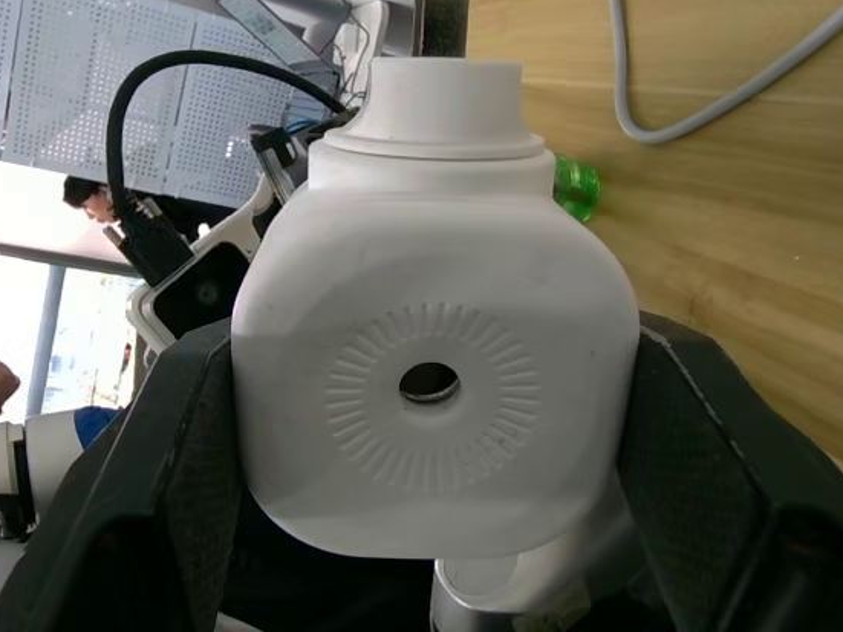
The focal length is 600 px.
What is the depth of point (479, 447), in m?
0.086
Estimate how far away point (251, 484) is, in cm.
8.8
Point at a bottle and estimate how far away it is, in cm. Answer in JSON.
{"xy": [436, 329], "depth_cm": 7.9}
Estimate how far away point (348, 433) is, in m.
0.084
